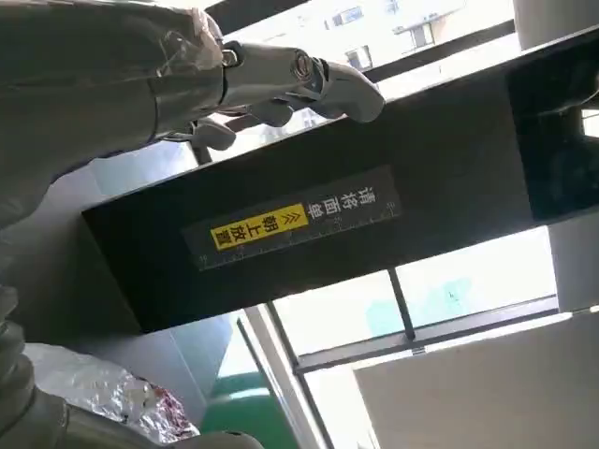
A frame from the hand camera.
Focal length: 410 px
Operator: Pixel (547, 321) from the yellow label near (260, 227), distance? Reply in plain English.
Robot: Looks like 246.4 cm.
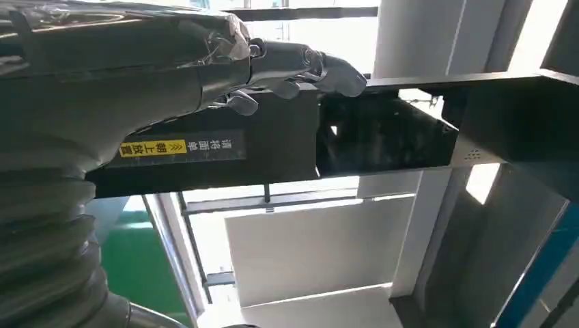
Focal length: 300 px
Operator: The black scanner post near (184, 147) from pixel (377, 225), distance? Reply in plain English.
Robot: Looks like 269.6 cm.
